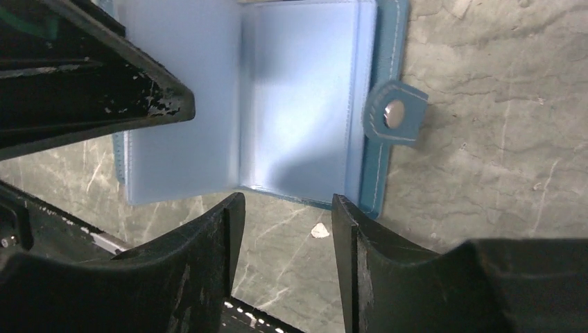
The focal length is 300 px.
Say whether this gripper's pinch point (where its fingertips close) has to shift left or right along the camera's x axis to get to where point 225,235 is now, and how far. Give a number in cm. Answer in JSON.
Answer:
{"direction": "left", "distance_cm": 2.2}

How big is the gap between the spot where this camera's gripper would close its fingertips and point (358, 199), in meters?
0.036

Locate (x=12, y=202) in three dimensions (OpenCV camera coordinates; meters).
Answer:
(-0.299, 0.039, 0.311)

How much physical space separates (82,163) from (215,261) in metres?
0.220

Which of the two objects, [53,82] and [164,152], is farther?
[164,152]

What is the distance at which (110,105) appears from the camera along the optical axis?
0.351 ft

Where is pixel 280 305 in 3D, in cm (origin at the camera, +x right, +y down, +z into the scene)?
(-1.2, 9.1, 19.4)

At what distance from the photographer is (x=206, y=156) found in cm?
15.9

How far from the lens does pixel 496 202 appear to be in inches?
5.13

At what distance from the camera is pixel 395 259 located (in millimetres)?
68

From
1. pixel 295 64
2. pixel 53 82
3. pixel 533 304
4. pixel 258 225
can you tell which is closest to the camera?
pixel 533 304

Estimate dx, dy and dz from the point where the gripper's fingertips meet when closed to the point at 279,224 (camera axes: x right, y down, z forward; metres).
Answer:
(-0.006, 0.017, 0.032)

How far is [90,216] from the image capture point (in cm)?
26.3

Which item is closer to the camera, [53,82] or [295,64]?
[53,82]

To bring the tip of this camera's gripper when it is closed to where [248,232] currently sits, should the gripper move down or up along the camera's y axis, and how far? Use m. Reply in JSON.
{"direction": "down", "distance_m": 0.024}

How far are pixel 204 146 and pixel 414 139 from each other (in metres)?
0.103

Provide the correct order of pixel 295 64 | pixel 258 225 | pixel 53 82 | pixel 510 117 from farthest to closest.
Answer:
pixel 258 225
pixel 295 64
pixel 510 117
pixel 53 82

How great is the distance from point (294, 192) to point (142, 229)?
14.3cm

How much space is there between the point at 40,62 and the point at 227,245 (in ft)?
0.275

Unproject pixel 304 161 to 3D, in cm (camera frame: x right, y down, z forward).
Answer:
(0.3, -0.2, 16.3)

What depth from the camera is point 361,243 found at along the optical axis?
0.084 metres

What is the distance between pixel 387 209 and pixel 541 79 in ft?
0.272

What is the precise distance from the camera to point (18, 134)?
0.310 ft

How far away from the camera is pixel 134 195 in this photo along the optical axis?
0.136 m

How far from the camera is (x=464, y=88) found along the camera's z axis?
126 millimetres

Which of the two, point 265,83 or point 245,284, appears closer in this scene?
point 265,83

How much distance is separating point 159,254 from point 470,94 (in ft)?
0.426
